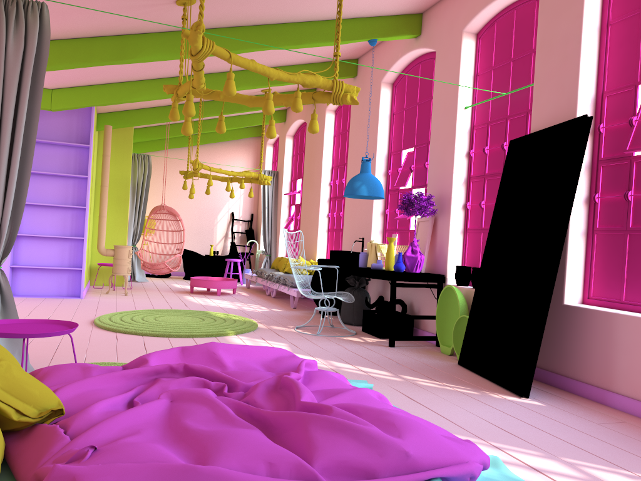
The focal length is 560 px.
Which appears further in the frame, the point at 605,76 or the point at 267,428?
the point at 605,76

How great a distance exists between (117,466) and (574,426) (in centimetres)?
308

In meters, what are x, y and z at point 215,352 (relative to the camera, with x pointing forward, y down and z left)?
(2.99, 0.57, 0.57)

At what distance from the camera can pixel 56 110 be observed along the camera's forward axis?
25.0ft

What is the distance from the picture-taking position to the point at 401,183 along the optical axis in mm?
7721

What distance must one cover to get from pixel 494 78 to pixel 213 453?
214 inches

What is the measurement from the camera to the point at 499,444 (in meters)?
3.17

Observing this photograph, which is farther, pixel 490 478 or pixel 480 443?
pixel 480 443

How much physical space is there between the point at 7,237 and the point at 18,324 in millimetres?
826

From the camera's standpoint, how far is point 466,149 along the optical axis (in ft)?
20.9

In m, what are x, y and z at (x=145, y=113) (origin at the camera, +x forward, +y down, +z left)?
(9.87, -2.37, 3.11)

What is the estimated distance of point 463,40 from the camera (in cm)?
630

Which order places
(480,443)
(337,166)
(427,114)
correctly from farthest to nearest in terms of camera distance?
(337,166)
(427,114)
(480,443)

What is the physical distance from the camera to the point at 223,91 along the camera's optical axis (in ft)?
13.6

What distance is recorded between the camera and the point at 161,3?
5270 mm

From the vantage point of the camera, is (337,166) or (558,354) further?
(337,166)

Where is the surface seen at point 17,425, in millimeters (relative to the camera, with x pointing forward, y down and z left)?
(2043, 657, 1114)

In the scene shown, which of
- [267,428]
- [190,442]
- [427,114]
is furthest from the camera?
[427,114]

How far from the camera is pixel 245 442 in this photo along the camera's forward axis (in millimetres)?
1830

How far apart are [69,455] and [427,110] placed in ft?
21.4

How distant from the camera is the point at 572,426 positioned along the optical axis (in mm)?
3596

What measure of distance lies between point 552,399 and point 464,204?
268 centimetres

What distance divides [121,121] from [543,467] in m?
8.94
